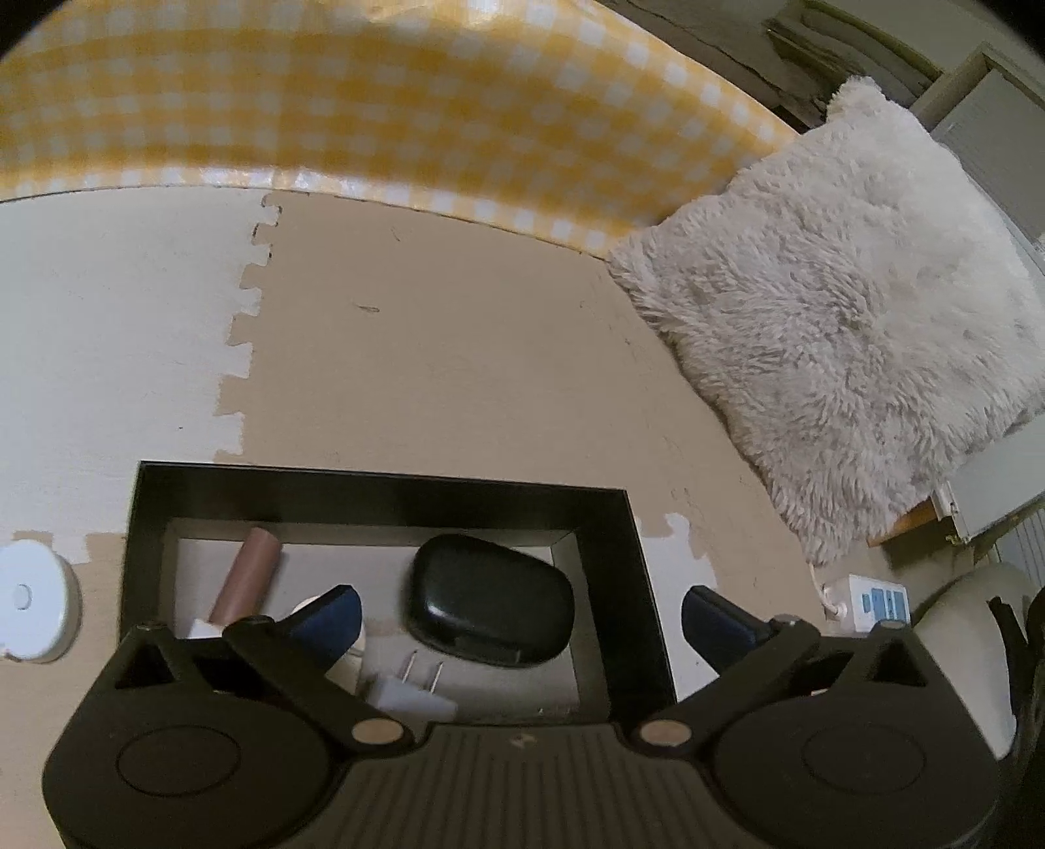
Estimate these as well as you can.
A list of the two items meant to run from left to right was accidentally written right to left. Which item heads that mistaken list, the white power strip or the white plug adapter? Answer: the white power strip
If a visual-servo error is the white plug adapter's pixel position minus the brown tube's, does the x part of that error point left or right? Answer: right
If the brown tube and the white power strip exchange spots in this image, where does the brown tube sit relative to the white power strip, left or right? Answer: right
